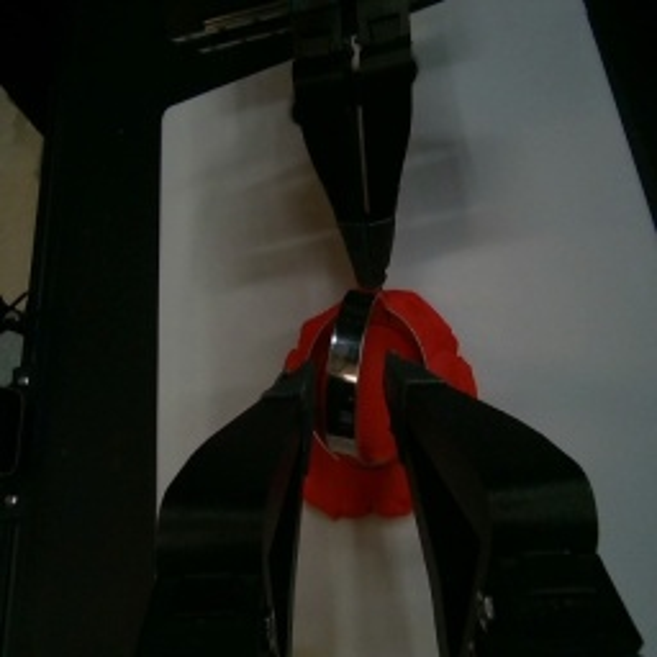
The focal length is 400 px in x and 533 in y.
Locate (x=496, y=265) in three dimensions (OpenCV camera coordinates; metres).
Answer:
(0.086, -0.024, 0.204)

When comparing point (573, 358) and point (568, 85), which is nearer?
point (573, 358)

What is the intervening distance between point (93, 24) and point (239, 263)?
0.849ft

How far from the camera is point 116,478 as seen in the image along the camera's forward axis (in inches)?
9.06

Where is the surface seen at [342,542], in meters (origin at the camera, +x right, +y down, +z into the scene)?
(0.007, 0.075, 0.188)

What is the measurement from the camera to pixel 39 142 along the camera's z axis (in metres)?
0.336

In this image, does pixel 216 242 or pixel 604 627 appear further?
pixel 216 242

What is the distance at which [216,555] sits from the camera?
7.0cm

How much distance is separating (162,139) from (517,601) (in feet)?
1.001

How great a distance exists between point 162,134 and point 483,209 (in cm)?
22.7

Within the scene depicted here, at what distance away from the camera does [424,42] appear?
0.833ft

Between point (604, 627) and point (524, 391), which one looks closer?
point (604, 627)

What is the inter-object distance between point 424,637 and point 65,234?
30.5 centimetres

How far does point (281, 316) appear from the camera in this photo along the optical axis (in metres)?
0.228

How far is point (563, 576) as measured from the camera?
6.9cm

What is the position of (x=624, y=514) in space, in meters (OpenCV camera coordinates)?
(0.122, 0.057, 0.163)

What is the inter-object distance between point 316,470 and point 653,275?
6.69 inches

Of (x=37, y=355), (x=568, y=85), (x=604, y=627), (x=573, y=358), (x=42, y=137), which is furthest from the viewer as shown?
(x=42, y=137)

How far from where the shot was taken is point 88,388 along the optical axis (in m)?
0.252

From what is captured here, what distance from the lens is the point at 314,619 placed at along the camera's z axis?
182 mm

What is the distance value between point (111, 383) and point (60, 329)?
5.9 cm

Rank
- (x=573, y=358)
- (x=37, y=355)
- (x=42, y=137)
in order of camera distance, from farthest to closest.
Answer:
(x=42, y=137) → (x=37, y=355) → (x=573, y=358)

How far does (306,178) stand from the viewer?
0.249 m
